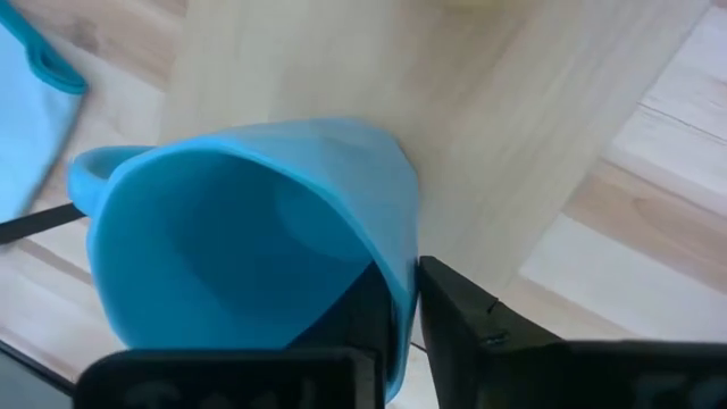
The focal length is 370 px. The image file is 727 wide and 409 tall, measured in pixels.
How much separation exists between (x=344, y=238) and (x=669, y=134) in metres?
0.168

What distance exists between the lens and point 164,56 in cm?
22.7

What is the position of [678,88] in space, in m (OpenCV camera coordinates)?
(0.150, -0.057, 0.174)

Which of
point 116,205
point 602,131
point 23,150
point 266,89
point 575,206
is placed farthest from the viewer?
point 23,150

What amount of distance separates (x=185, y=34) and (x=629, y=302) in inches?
10.81

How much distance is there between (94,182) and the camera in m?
0.095

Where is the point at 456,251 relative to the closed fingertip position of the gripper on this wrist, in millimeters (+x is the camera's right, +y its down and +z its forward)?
(32, 2, 64)

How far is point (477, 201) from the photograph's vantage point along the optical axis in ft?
0.536

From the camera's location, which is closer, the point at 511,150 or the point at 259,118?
the point at 511,150

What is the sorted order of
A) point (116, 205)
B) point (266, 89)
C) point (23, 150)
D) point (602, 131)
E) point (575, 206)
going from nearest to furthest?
point (116, 205)
point (602, 131)
point (266, 89)
point (575, 206)
point (23, 150)

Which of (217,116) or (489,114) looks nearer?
(489,114)

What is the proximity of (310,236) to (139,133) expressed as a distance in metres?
0.169

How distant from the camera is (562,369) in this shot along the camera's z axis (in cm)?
4.0

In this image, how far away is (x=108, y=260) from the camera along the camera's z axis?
9.7cm

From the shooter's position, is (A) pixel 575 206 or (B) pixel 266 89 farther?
(A) pixel 575 206

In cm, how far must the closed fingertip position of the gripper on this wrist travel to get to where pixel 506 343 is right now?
5.2

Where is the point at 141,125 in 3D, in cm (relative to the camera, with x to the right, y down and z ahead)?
(-15.1, -5.5, 24.7)

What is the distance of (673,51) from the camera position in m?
0.130

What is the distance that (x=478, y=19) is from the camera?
5.56 inches

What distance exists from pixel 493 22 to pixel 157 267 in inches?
5.77

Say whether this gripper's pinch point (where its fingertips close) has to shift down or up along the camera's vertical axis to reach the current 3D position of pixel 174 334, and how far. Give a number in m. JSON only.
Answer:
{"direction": "down", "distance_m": 0.020}

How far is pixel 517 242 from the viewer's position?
0.540 feet

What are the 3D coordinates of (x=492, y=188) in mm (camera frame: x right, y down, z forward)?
(55, -8, 160)

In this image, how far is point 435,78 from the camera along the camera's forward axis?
0.152 m

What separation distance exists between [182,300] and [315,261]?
57 millimetres

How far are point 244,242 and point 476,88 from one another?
11.1 cm

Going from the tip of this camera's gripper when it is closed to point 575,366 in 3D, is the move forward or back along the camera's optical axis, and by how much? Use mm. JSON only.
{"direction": "back", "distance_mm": 72}
